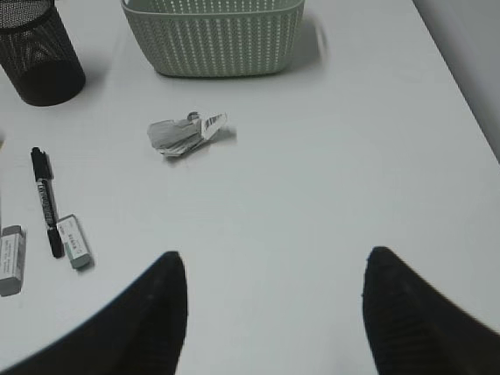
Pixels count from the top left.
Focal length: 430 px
What's the image-vertical offset of the basket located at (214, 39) from the gripper's line in the wrist camera? -> 3.5 centimeters up
If the hand keeps moving straight where it points, how far until the fingertips are level with the basket? -> 37.3 centimeters
Do we move right or left to line up with the basket? -> Left
How far in front of the tool tip does the paper wad sit along the gripper's pointing direction, ignoring sideways offset? -> 31.1 centimeters
